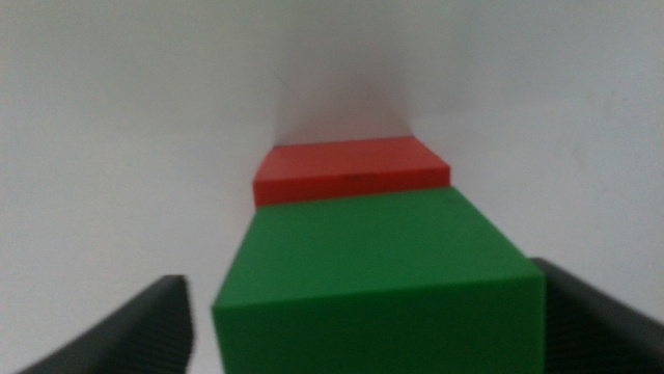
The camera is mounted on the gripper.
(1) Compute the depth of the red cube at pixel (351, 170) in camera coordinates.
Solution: Approximately 13.1 centimetres.
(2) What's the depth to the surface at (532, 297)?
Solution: Looks like 8.5 centimetres.
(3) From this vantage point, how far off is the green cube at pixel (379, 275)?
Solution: Somewhere near 8.7 centimetres.
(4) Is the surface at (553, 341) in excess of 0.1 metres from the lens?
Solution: no
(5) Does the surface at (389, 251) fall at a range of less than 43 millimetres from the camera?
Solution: no
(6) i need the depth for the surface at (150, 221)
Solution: 16.9 centimetres, roughly.
